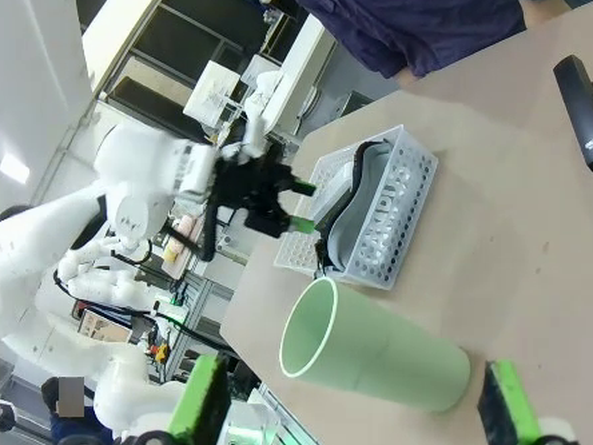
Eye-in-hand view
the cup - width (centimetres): 7.2
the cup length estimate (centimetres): 17.2
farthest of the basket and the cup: basket
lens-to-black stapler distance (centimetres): 36.5
